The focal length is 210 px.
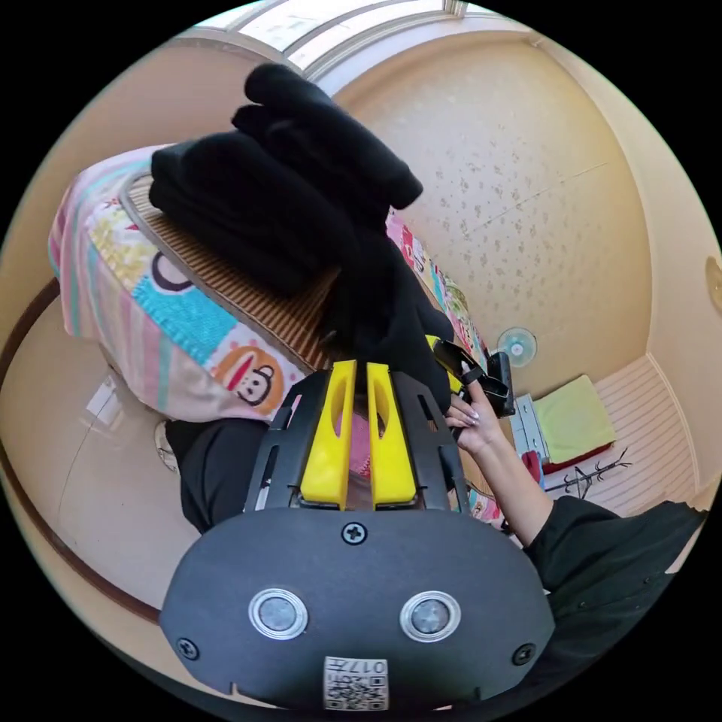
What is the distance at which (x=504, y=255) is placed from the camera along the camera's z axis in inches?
58.02

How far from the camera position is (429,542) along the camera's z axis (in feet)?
0.144

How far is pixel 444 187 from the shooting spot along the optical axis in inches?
48.42

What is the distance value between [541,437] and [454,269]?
89.25 inches

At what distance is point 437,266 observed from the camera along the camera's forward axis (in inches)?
67.35

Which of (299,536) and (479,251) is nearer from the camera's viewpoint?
(299,536)

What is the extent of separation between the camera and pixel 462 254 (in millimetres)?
1583

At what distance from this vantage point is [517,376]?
230.1 centimetres

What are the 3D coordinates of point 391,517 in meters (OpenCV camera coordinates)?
(0.008, 0.041, 0.050)

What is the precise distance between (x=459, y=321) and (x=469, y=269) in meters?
0.583

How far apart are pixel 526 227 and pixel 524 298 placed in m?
0.694

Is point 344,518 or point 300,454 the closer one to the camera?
point 344,518

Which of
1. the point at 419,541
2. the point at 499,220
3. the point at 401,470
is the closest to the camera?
the point at 419,541

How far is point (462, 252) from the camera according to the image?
1568mm

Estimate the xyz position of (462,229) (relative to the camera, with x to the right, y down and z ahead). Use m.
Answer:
(0.823, -1.159, 1.431)

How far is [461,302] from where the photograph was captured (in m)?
1.603

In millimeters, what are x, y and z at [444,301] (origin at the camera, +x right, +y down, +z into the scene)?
(581, -484, 1420)

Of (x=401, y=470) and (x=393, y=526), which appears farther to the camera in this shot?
(x=401, y=470)

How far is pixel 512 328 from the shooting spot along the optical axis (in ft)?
5.748

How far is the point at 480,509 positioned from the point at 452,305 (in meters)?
1.388

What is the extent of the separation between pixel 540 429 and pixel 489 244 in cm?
225.0

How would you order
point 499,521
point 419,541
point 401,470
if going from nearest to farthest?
point 419,541 < point 401,470 < point 499,521

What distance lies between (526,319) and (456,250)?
1060 millimetres
